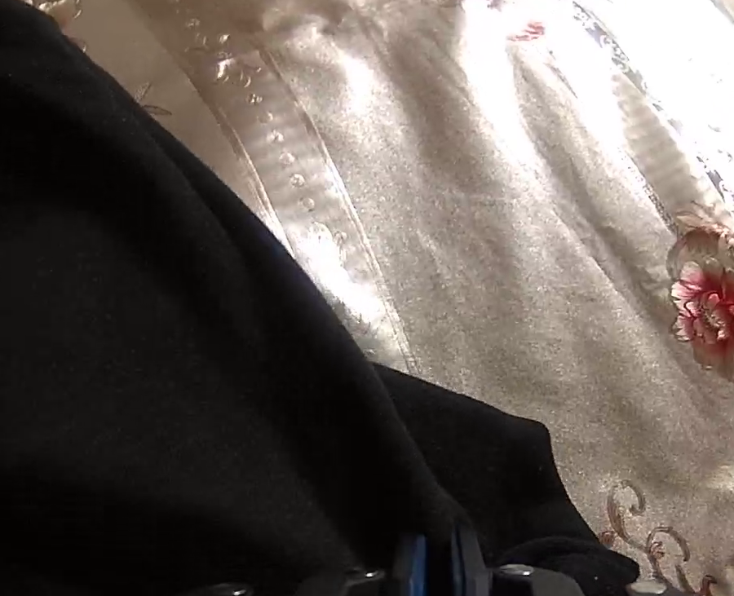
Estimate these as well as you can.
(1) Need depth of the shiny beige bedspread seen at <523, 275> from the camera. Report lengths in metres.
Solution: 0.229
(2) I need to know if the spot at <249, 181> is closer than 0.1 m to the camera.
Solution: No.
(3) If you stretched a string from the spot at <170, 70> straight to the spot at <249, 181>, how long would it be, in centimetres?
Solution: 6.6
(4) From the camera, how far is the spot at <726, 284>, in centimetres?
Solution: 25.7
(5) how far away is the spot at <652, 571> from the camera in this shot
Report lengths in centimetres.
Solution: 19.3
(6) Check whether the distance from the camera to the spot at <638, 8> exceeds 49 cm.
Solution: No.
